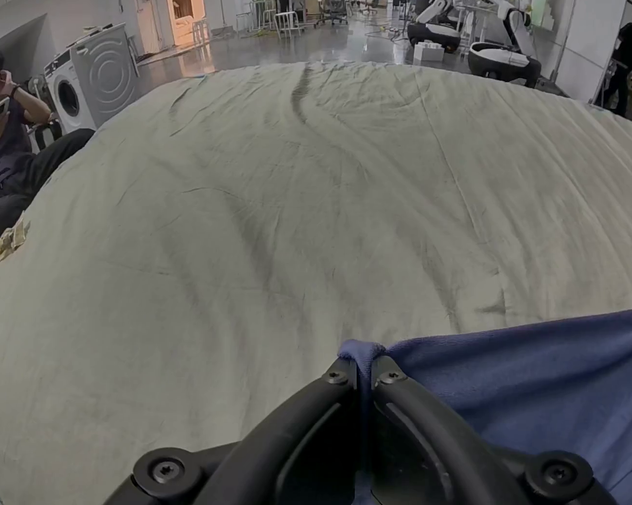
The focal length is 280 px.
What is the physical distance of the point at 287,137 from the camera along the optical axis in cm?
39.0

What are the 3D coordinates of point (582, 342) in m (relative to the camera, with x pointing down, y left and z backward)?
(0.067, -0.178, -0.122)

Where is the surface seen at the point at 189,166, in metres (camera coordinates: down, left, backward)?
(-0.121, 0.190, -0.372)

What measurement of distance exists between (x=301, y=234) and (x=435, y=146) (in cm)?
24.2

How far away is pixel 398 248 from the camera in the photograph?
242mm

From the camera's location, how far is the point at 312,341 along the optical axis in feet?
0.657

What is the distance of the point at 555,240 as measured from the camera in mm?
227

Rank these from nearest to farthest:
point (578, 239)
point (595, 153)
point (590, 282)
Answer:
1. point (590, 282)
2. point (578, 239)
3. point (595, 153)

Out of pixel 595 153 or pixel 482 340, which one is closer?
pixel 482 340

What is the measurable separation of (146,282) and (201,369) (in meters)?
0.115

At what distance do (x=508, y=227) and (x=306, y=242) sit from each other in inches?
8.42

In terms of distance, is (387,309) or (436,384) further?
(387,309)

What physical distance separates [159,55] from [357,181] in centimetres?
685.4

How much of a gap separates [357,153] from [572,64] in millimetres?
3368

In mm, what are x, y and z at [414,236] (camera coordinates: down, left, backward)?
(-15, -93, -250)

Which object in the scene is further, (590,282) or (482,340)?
(590,282)

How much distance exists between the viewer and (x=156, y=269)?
260mm

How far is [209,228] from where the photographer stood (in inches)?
11.26

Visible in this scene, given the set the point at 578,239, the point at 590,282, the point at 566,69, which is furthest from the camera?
the point at 566,69

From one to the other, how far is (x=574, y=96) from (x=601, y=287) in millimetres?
3132

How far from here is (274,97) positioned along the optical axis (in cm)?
51.4

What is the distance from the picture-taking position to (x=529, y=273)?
8.21 inches

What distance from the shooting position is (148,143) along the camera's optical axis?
0.455 metres
